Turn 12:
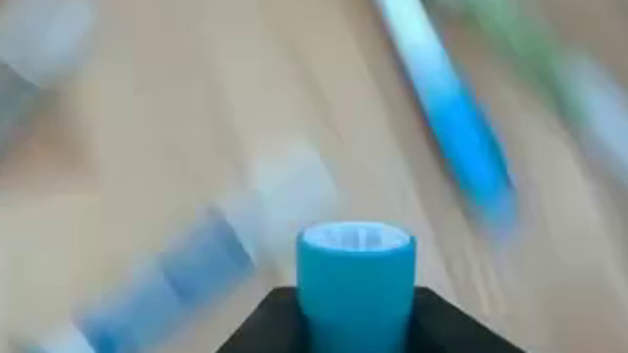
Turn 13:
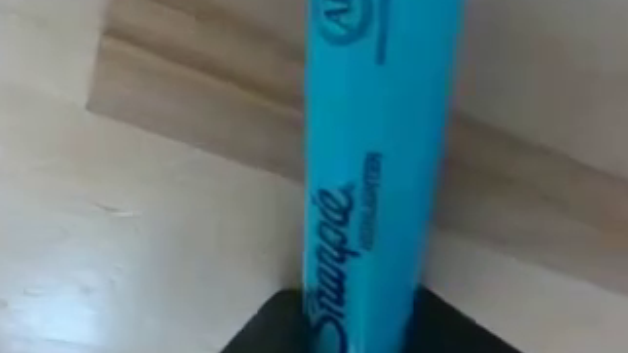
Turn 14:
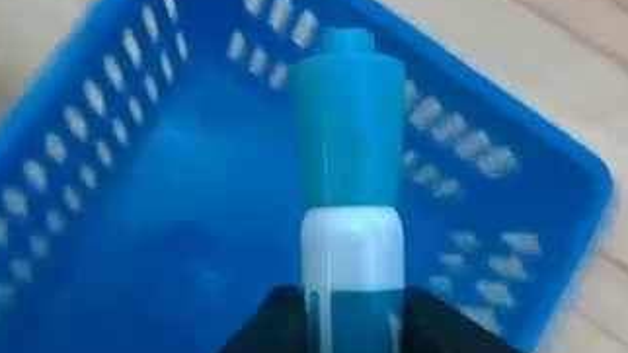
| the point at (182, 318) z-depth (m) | 0.170 |
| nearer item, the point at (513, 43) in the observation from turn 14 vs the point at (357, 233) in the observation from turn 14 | point at (357, 233) in the observation from turn 14 |
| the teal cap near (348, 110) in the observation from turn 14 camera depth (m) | 0.092 |
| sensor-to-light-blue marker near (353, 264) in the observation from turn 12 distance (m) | 0.088 |
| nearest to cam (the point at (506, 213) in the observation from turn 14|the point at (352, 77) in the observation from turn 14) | point at (352, 77) in the observation from turn 14 |
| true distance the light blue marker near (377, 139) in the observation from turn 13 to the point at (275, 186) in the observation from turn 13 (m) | 0.030 |
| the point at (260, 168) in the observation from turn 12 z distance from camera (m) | 0.185 |
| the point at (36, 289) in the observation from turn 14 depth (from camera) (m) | 0.163 |
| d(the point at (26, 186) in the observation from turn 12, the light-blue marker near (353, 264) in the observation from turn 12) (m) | 0.138 |
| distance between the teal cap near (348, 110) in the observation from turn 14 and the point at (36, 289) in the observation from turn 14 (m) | 0.113 |
